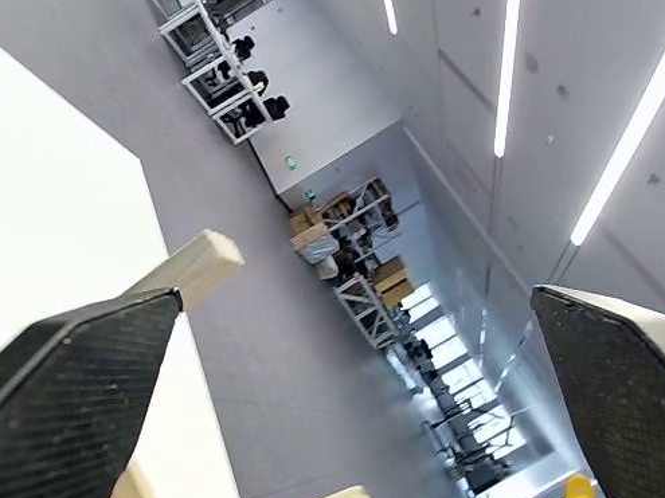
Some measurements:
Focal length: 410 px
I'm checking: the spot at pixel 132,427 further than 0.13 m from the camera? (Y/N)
N

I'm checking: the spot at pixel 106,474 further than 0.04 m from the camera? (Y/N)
Y

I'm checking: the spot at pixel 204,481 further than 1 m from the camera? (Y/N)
N

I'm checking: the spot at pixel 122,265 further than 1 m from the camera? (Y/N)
N

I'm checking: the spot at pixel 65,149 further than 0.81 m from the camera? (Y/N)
N

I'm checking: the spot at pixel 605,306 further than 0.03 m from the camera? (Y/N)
Y

